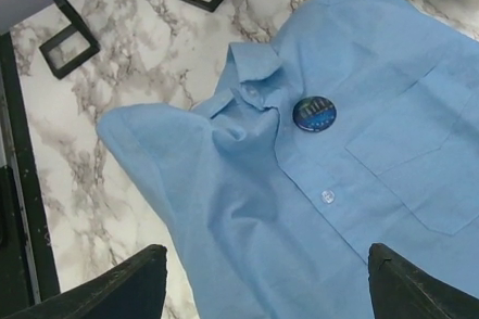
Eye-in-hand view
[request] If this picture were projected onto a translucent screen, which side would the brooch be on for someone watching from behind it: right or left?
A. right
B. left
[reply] B. left
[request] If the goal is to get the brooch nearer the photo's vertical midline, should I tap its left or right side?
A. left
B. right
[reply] B. right
